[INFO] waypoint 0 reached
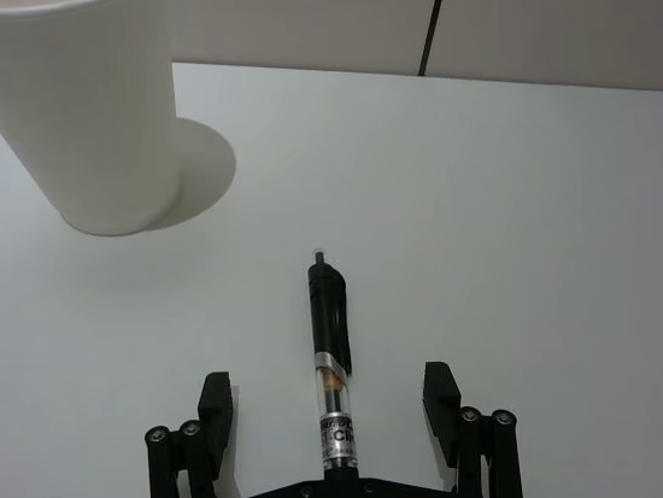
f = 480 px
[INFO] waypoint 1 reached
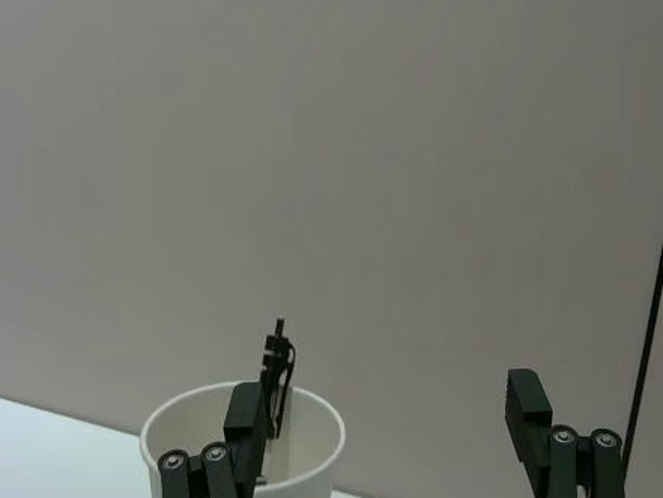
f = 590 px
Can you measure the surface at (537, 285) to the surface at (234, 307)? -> ~19.6 centimeters
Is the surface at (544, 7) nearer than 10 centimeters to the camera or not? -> no
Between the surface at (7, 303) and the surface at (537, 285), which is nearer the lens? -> the surface at (537, 285)
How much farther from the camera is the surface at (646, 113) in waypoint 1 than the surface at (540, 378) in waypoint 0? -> 8.0 centimeters
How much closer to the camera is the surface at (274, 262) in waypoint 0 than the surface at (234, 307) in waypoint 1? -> 17.4 centimeters
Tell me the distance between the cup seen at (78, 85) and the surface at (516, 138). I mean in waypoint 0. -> ~23.8 centimeters
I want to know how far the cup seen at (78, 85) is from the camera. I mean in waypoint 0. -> ~16.2 centimeters
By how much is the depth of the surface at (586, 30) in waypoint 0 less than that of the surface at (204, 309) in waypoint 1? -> 9.7 centimeters
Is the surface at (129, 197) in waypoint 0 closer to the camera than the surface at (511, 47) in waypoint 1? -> yes
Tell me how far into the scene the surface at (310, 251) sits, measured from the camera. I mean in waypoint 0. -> ~23.3 centimeters
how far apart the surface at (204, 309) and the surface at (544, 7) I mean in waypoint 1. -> ~28.2 centimeters
